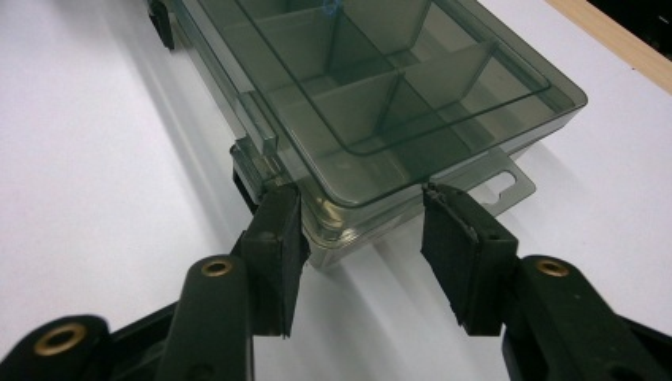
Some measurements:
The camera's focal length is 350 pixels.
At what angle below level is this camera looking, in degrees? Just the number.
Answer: 58
